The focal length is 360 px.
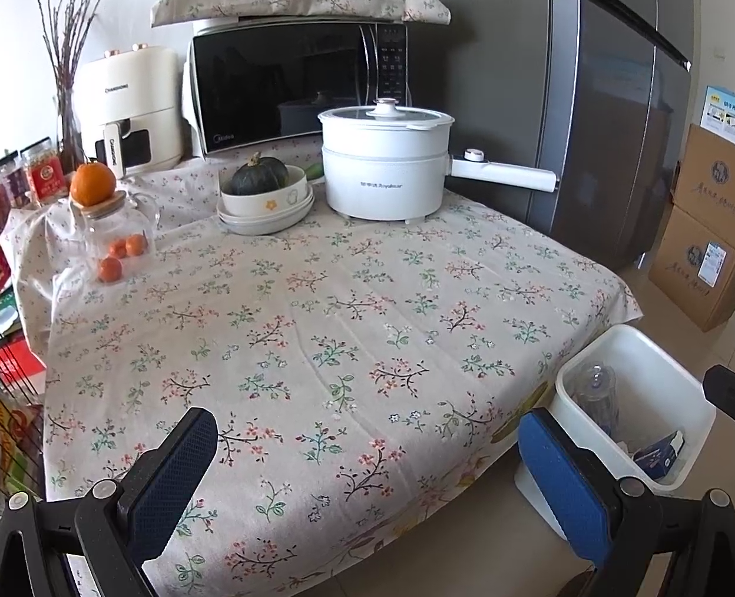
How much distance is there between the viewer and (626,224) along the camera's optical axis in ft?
2.871

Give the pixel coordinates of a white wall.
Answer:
(16,28)

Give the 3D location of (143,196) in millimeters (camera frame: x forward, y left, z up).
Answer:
(614, 456, 209)

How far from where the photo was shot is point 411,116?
565 mm

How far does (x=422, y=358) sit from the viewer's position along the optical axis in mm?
356

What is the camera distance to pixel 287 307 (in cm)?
42.6

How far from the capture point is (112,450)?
0.830ft

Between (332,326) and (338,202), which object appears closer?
(332,326)

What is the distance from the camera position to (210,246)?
55.9 centimetres

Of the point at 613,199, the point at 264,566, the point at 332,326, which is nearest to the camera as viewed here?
the point at 264,566

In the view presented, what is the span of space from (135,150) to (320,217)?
43.1 cm

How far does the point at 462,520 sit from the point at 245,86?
0.844 meters

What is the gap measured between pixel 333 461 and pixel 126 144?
0.713m

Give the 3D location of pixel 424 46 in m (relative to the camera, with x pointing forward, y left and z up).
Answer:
(0.817, -0.157, 0.699)

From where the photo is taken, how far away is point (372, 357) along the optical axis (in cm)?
36.0

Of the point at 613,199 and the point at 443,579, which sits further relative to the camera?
the point at 613,199

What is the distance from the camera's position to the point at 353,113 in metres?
0.599

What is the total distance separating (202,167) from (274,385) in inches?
21.01
